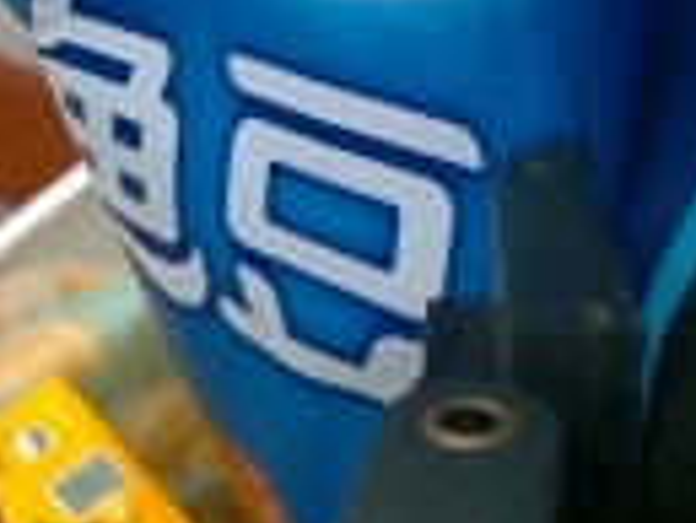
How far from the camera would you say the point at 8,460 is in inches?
7.47

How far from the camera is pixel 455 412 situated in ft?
0.238

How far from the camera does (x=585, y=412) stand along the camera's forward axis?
3.00 inches

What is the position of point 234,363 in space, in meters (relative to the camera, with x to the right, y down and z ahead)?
(-0.014, 0.013, 0.154)

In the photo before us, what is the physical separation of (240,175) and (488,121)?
3.6 cm

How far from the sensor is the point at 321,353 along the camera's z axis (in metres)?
0.139

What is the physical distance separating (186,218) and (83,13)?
0.026 meters

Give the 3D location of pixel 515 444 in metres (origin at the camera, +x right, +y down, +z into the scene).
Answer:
(0.010, 0.011, 0.068)

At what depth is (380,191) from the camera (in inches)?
4.69

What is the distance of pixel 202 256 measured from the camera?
0.474 ft

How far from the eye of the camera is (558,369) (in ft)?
0.248

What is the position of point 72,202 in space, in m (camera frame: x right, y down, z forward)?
(-0.064, -0.015, 0.289)

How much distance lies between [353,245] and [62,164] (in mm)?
229

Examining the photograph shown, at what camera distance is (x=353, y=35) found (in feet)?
0.363

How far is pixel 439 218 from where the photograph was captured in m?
0.115
